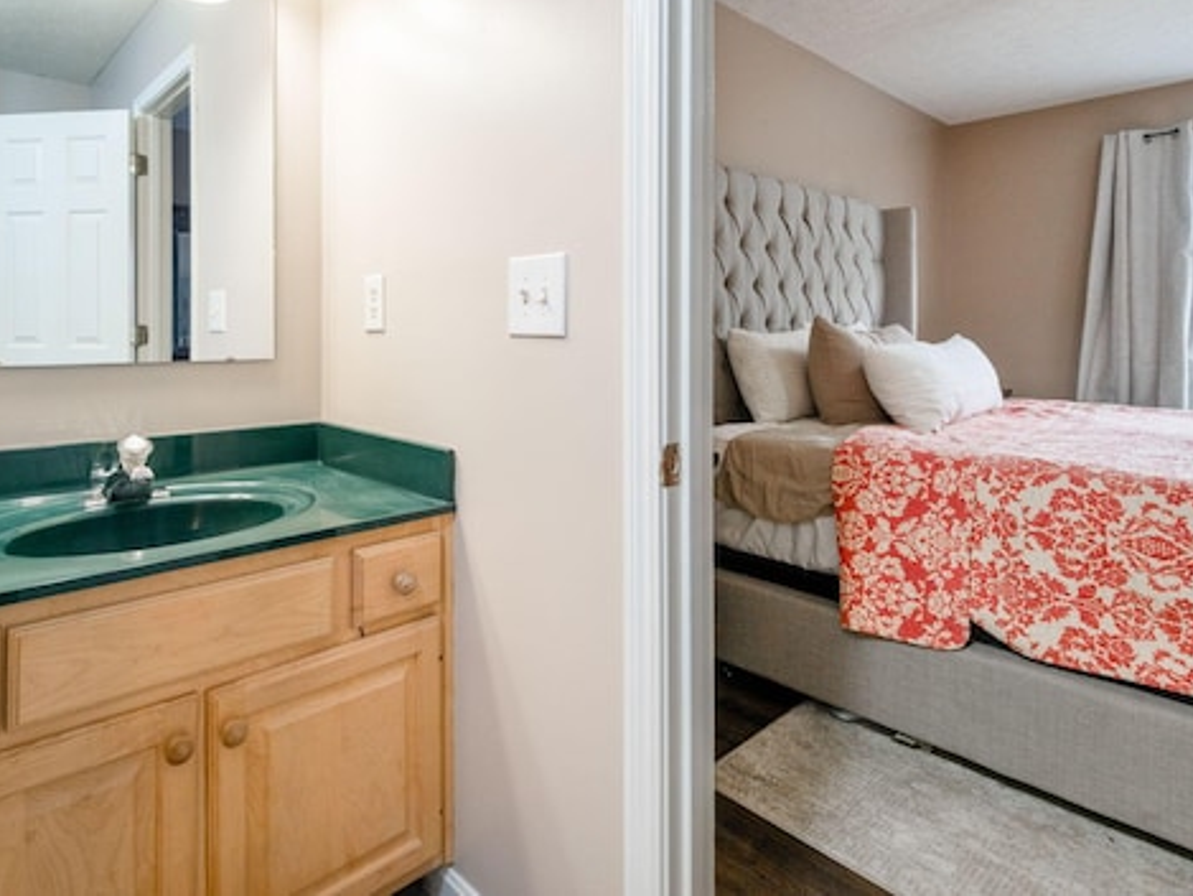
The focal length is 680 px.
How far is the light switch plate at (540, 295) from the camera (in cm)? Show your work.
Edges: (537, 254), (537, 338)
Real size ≈ 13.5 cm
Size in the image = 338 − 254 = 84 px
Distance from the camera = focal length × real size ÷ size in the image = 680 × 13.5 ÷ 84 = 109.3 cm
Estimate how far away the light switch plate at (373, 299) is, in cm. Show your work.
Edges: (374, 273), (374, 333)
Real size ≈ 13.3 cm
Size in the image = 333 − 273 = 60 px
Distance from the camera = focal length × real size ÷ size in the image = 680 × 13.3 ÷ 60 = 150.7 cm
